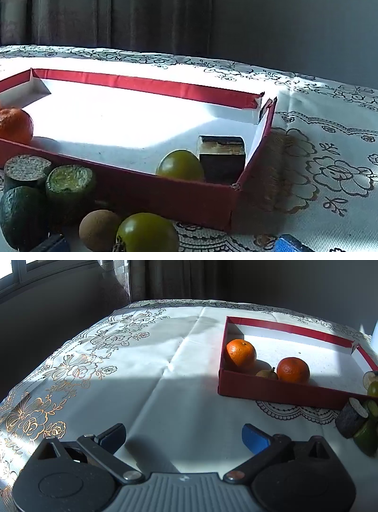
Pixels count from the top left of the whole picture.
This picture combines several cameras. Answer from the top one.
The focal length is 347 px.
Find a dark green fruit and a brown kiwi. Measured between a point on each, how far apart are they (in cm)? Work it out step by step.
Dark green fruit: pixel (23, 218), depth ~ 19.2 cm
Brown kiwi: pixel (100, 229), depth ~ 19.1 cm
Difference across the image ~ 4.9 cm
Depth difference = 19.2 - 19.1 = 0.1 cm
Distance = sqrt(difference across the image**2 + depth difference**2) = sqrt(4.9**2 + 0.1**2) = 4.9 cm
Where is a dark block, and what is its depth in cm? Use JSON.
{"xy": [222, 151], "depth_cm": 25.8}
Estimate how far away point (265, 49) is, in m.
1.22
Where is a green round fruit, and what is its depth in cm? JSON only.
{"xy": [148, 241], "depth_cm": 17.5}
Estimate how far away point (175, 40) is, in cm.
127.2
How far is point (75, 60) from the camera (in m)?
0.60
